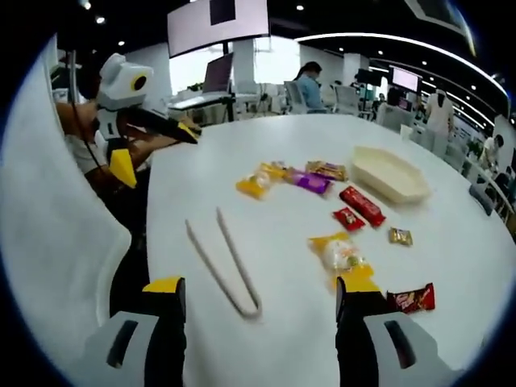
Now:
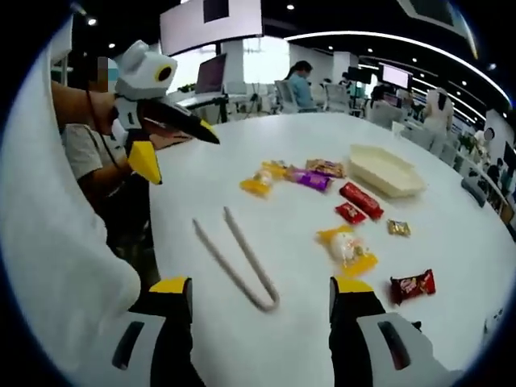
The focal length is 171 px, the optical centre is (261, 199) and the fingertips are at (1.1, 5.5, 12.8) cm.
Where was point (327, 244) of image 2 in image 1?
[320, 253]
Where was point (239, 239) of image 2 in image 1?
[229, 243]
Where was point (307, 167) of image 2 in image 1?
[307, 169]
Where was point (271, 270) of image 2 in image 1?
[257, 276]
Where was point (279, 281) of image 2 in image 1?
[263, 288]
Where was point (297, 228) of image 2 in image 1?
[291, 233]
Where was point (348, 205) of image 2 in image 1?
[347, 210]
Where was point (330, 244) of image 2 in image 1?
[323, 253]
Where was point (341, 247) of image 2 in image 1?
[334, 257]
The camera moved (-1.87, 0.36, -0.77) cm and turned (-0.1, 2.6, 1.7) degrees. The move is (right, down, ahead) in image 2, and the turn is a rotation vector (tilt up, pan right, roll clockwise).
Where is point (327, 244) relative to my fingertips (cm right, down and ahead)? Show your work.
Same point in image 1: (320, 253)
Lens distortion: too large to triangulate
Estimated depth: about 19.0 cm
Right of the camera: about 8.0 cm
Down from the camera: about 5.4 cm
From the fingertips = (right, down, depth) - fingertips = (8.0, 5.4, 19.0) - (1.1, 5.5, 12.8) = (6.9, -0.1, 6.2) cm
Between the fingers? no
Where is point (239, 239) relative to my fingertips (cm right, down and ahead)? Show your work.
Same point in image 1: (229, 243)
Lens distortion: small
Corrected for the turn = (229, 243) rotated by (0.1, -2.6, -1.7) degrees = (222, 244)
Disparity in x = 222 - 239 = -17 px
Pixels from centre = 222 - 261 = -39 px
Depth = (focal length * move right - pixels from centre * move ahead) / disparity = (171 * (-1.87) - (-39) * (-0.77)) / (-17) = (-319.77 - 30.03) / (-17) = -349.8 / (-17) = 20.6 cm
Right of the camera: about -2.6 cm
Down from the camera: about 5.0 cm
From the fingertips = (right, down, depth) - fingertips = (-2.6, 5.0, 20.6) - (1.1, 5.5, 12.8) = (-3.7, -0.5, 7.8) cm
Between the fingers? no
